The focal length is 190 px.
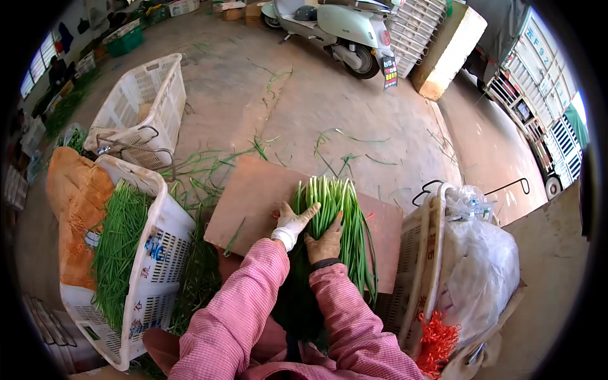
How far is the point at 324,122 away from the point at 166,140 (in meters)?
0.906

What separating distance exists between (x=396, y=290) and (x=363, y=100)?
132.5 cm

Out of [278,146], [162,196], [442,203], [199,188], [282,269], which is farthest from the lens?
[278,146]

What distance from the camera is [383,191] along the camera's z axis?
1007 mm

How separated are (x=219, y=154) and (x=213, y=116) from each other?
0.278m

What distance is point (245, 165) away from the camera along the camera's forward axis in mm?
586

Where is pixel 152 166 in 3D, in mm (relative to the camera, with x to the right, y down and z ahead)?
(-754, -132, 791)

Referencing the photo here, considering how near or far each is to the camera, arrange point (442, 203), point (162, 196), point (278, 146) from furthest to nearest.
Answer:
point (278, 146)
point (442, 203)
point (162, 196)

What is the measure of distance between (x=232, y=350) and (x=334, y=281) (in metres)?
0.239

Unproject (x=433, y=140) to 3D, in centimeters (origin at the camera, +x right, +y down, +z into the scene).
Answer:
(111.6, -42.8, 128.7)

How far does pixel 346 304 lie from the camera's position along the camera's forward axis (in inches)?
13.12

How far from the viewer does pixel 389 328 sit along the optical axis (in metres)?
0.493

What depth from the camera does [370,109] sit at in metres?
1.288

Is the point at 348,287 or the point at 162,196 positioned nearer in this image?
the point at 348,287

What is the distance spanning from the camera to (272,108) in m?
1.134

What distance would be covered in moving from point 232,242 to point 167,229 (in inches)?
9.08

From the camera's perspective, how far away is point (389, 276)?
20.12 inches

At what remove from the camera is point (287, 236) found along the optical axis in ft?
1.282

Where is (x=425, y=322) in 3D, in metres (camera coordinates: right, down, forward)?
(0.335, 0.344, 0.340)

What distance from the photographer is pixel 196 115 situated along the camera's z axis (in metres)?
1.005

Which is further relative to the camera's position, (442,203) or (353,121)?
(353,121)

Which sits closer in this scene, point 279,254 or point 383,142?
point 279,254

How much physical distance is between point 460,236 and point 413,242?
0.232 m
